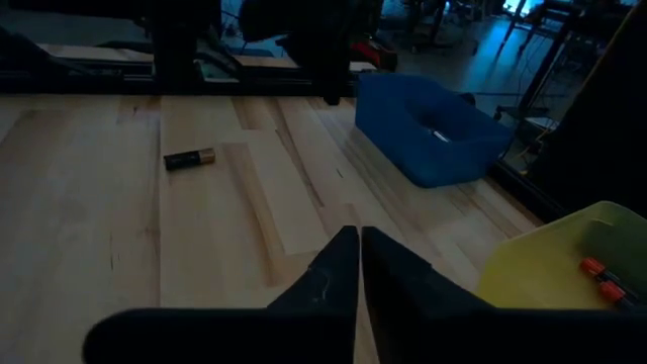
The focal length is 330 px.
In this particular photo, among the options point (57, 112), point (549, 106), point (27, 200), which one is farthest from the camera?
point (549, 106)

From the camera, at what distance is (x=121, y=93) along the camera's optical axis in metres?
0.421

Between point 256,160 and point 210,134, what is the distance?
0.233ft

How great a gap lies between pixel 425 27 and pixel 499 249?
4.629m

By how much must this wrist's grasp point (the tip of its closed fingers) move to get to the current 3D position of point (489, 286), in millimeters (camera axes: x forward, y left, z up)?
(116, -103, -53)

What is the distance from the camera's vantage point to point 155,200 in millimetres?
286

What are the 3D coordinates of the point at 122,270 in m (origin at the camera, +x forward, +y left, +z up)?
(0.227, 0.141, -0.061)

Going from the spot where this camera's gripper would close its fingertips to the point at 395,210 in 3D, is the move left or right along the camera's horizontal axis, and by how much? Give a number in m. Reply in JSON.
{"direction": "right", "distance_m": 0.060}

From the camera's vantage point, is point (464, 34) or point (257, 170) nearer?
point (257, 170)

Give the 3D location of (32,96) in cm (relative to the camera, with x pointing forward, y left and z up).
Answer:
(38.0, 34.3, 10.1)

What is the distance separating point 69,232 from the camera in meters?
0.243

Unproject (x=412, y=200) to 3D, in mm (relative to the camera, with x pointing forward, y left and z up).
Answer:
(353, -93, -19)

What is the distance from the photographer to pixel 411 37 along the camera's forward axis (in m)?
4.095

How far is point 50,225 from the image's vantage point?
245mm

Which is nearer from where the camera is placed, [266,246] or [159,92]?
[266,246]

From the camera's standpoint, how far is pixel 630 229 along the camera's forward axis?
0.933ft

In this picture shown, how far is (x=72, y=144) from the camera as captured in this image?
32.5 cm

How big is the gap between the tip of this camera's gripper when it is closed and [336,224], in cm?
19.3

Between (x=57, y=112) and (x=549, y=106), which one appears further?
(x=549, y=106)

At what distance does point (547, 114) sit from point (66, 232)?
325.3 centimetres

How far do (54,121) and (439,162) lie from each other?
420 millimetres

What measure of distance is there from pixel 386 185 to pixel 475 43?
4854 millimetres

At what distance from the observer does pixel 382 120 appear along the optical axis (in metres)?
0.408

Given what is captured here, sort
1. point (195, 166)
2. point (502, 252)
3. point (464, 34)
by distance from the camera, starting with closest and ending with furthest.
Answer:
point (502, 252)
point (195, 166)
point (464, 34)

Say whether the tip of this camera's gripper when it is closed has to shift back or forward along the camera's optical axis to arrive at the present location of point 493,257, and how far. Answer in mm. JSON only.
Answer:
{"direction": "forward", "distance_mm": 110}

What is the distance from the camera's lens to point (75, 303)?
203 mm

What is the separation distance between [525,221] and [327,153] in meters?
0.234
